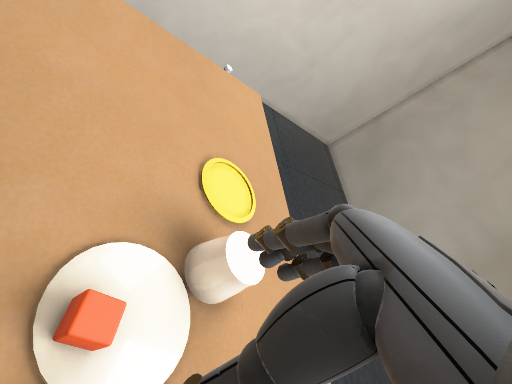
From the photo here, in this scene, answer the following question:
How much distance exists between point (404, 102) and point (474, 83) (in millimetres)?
537

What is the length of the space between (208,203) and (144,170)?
10.7 cm

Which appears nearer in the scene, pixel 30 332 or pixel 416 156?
pixel 30 332

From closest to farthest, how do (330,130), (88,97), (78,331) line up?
(78,331) → (88,97) → (330,130)

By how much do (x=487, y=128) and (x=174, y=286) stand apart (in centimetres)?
278.7

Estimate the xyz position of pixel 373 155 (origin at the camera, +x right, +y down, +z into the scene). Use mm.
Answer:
(1156, -359, 2860)

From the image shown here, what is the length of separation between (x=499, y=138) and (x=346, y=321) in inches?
112.09

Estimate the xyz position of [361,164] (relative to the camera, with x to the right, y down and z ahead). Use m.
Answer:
(1.062, -0.277, 2.925)

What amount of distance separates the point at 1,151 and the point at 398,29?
2.460 meters

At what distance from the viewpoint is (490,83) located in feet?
7.637

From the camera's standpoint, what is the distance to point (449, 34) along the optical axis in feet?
7.173

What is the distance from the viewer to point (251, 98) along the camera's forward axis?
0.709m

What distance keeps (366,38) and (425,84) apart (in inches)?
36.66

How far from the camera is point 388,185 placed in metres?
2.696

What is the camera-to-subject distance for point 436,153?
248.1cm

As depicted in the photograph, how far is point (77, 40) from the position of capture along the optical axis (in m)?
0.394

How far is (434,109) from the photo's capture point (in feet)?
8.435

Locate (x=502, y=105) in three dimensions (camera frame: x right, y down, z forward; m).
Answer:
(1.901, -0.667, 2.242)

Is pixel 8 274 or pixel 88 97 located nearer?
pixel 8 274

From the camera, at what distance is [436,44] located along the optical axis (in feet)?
7.380

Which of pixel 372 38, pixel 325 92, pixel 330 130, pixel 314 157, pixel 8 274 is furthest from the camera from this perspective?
pixel 330 130

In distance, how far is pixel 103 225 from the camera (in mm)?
312

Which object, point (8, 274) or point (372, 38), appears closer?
point (8, 274)
